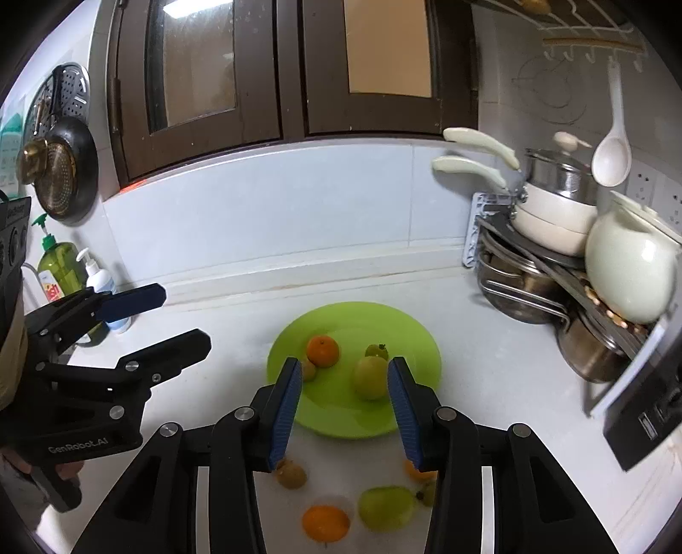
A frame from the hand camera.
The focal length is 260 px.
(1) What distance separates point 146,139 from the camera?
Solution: ~33.1 centimeters
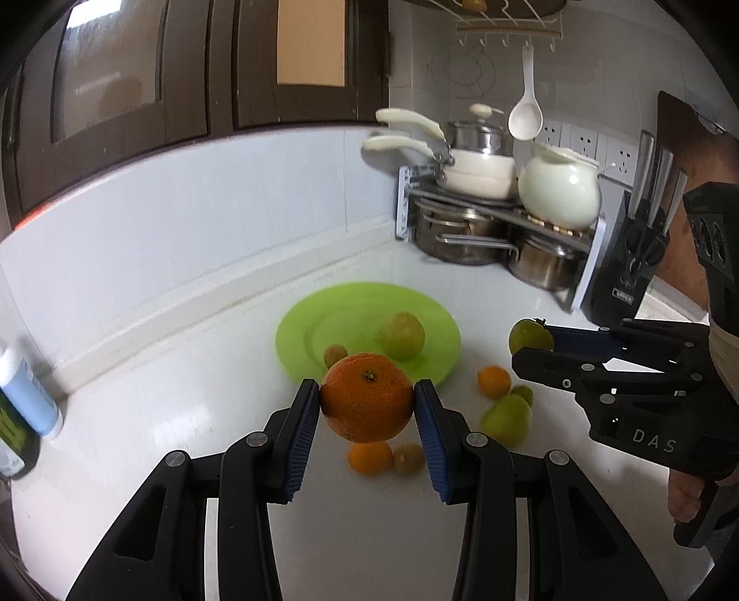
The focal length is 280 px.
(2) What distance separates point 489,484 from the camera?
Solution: ~5.5 centimeters
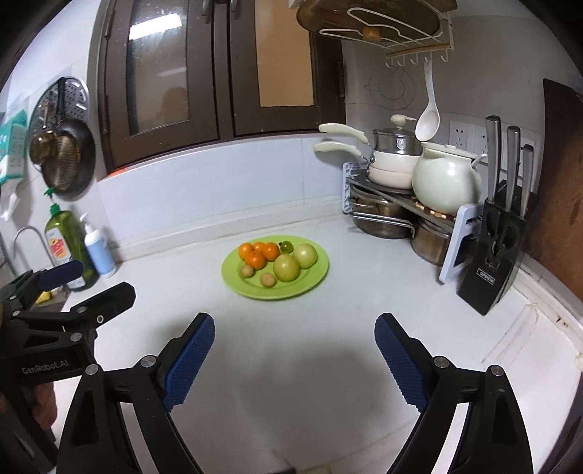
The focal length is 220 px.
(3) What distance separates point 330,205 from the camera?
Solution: ~68.4 centimeters
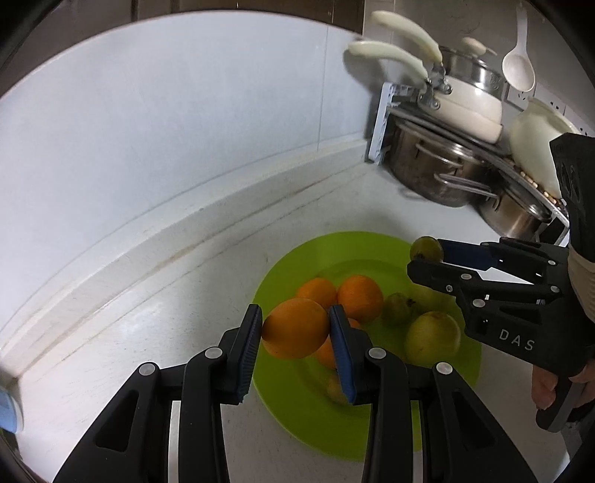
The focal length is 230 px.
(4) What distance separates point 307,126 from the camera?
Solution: ~28.1 centimeters
